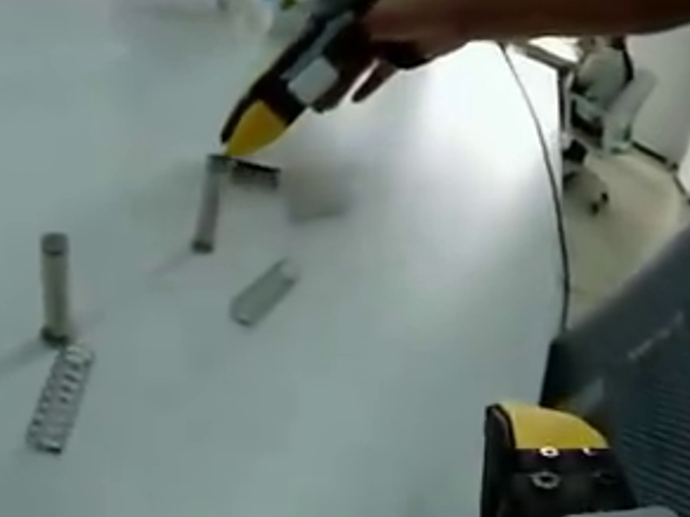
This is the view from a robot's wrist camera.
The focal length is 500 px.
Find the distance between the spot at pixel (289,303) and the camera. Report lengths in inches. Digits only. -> 10.9
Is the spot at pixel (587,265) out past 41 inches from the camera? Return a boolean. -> True
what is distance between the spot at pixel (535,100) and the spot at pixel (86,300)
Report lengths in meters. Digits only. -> 1.014
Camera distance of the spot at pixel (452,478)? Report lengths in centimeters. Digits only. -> 21.3
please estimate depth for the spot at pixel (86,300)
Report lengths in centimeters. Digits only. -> 22.6
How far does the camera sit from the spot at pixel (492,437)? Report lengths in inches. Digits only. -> 4.2
